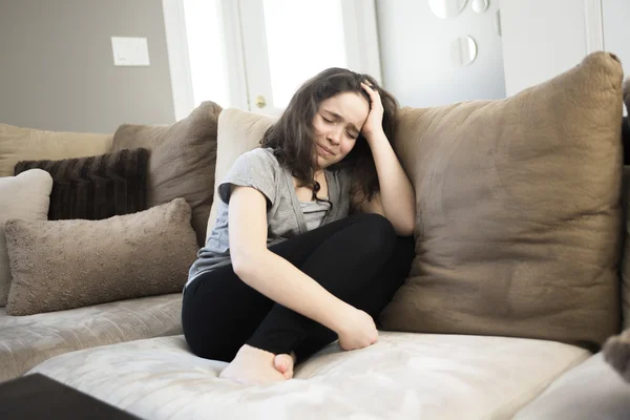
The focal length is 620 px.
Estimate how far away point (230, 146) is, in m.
1.65
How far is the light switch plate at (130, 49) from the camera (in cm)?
284.8
